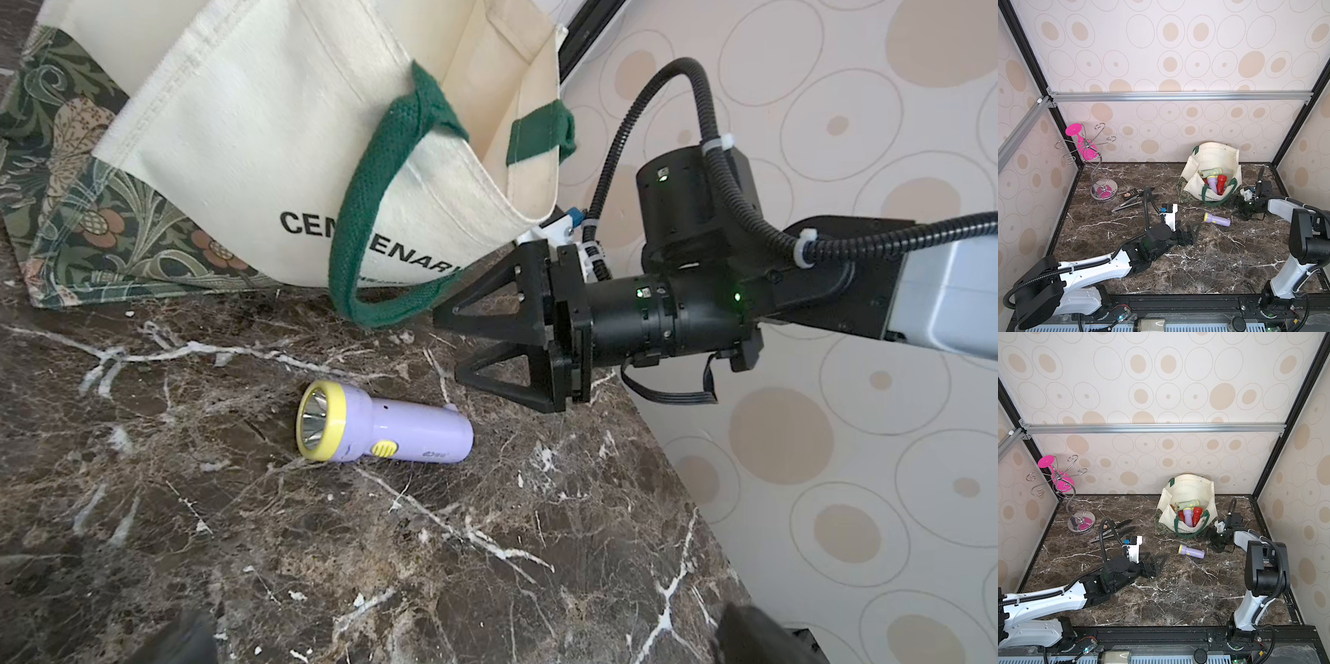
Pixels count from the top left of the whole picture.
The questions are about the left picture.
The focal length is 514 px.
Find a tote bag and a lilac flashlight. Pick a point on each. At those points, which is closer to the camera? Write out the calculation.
Tote bag: at (279, 111), depth ≈ 22.4 cm
Lilac flashlight: at (386, 435), depth ≈ 32.2 cm
Compare the depths: 22.4 < 32.2
Answer: tote bag
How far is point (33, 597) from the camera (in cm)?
21.1
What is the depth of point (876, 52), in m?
0.509
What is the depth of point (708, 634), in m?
0.467
